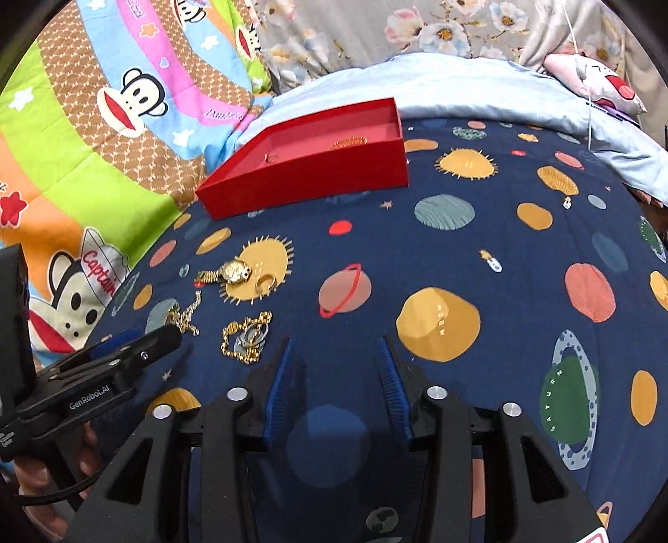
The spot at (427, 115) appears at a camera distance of 35 cm.
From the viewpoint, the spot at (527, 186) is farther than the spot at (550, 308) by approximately 7 cm.
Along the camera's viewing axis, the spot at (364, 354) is 13 cm out.
